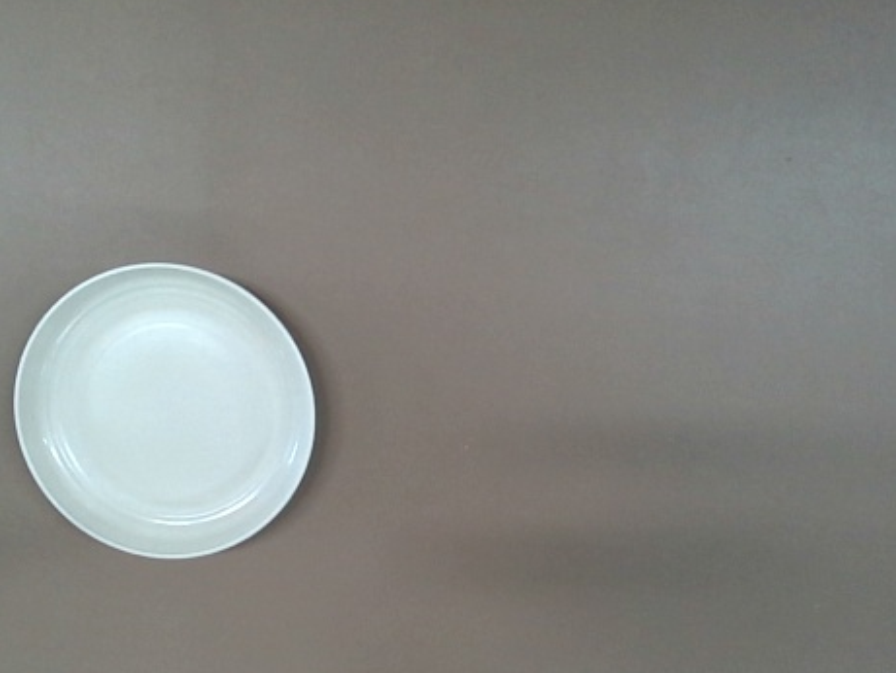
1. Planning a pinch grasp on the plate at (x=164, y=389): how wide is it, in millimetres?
Roughly 198 mm.
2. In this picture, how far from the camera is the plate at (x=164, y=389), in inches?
Somewhere near 20 in.
